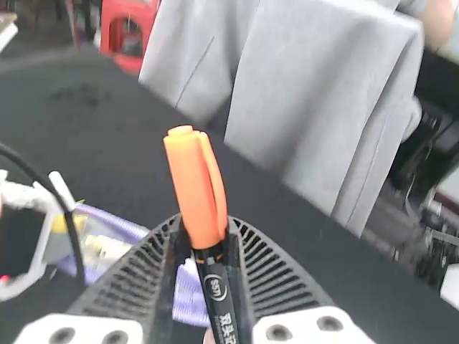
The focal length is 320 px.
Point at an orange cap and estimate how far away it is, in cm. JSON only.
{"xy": [195, 171], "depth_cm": 12.2}
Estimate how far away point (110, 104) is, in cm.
56.2
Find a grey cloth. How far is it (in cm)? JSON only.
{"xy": [319, 73], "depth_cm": 58.4}
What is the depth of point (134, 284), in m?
0.09
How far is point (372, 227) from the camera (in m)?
1.10
